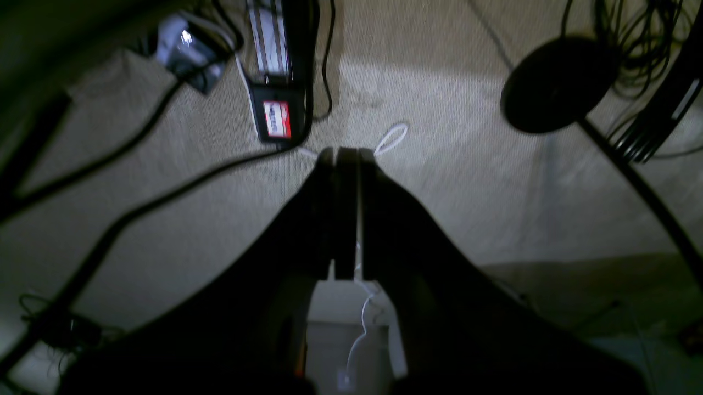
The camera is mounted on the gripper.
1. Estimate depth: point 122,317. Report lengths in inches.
About 47.0 inches from the camera.
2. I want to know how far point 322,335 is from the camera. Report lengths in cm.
Roughly 129.9 centimeters from the viewpoint.
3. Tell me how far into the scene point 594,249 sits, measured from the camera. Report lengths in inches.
It's about 35.8 inches away.
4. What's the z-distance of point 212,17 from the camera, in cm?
Maybe 49.1 centimeters.
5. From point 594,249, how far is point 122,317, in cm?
roughly 171.2 centimeters
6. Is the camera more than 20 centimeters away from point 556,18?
Yes.
